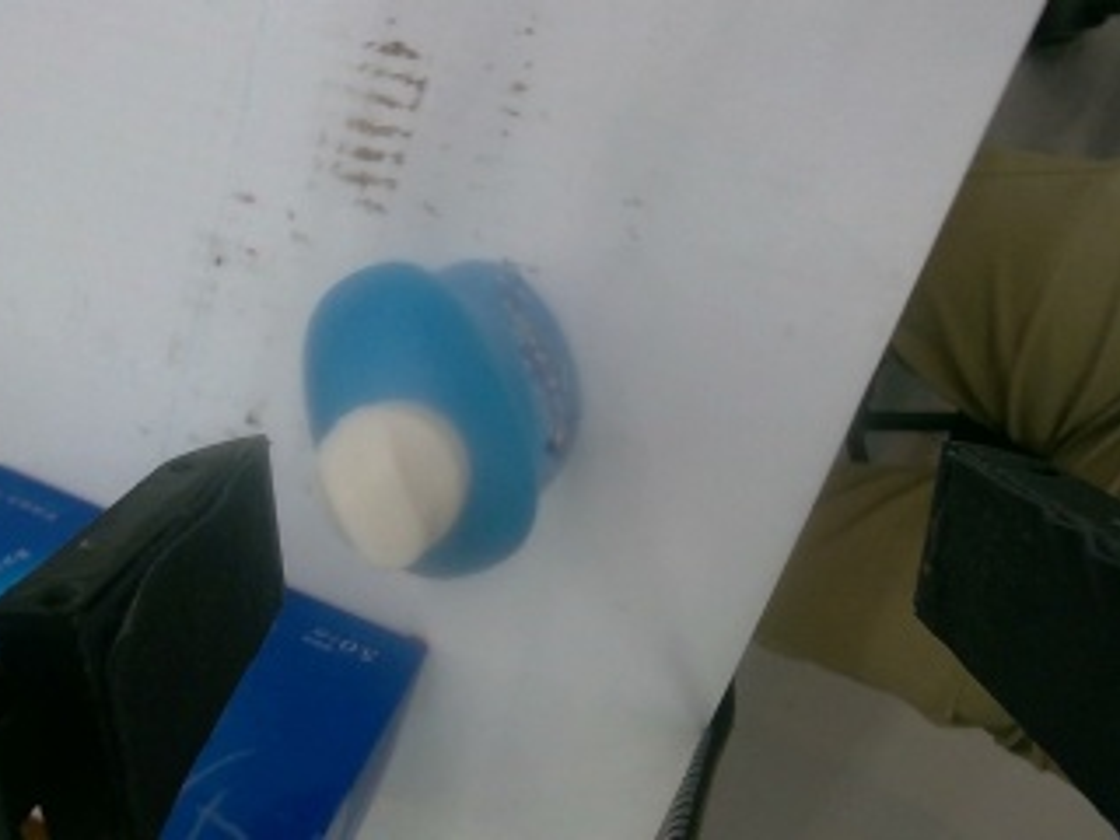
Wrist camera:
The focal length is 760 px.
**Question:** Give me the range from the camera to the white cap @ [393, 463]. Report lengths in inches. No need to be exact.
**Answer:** Around 6 in.

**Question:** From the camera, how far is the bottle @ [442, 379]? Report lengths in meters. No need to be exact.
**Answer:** Around 0.18 m.

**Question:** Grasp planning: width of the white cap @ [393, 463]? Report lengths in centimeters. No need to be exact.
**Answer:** Around 3 cm.

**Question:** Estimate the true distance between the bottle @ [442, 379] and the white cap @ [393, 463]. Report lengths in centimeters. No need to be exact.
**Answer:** Around 3 cm.

